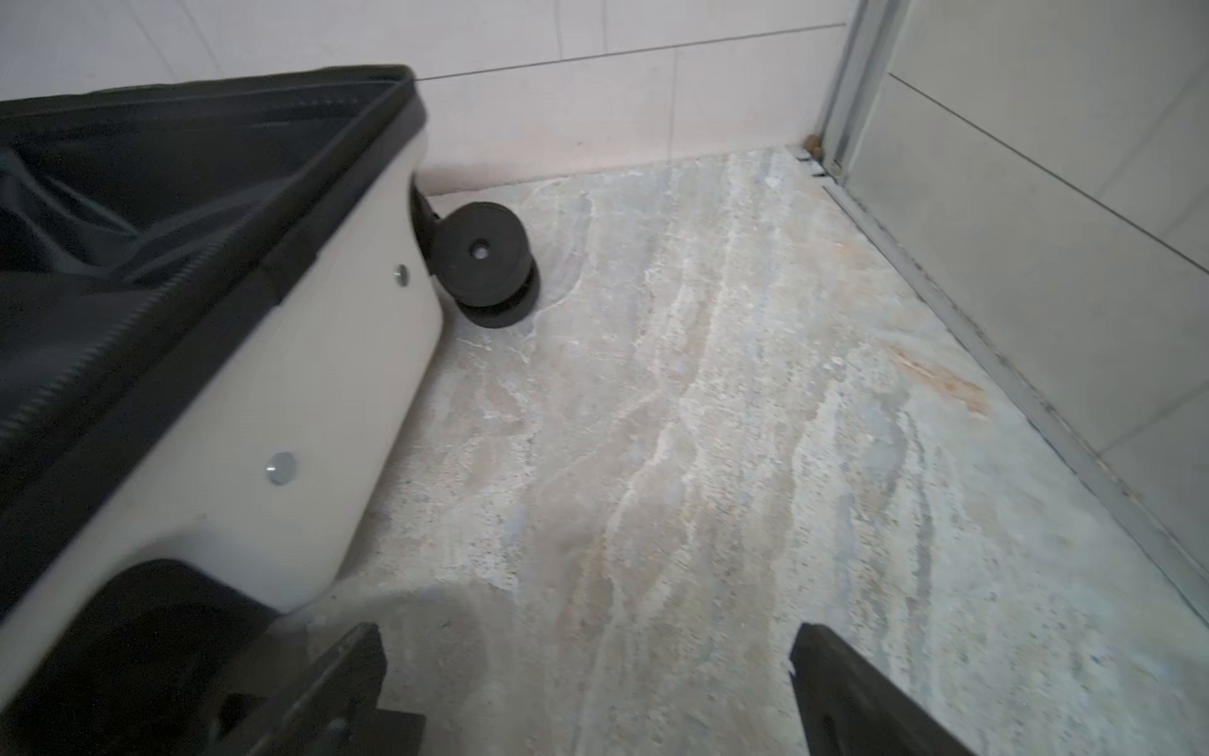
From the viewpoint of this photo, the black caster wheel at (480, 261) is 24 cm away.
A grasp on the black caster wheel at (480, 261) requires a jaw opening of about 5 cm.
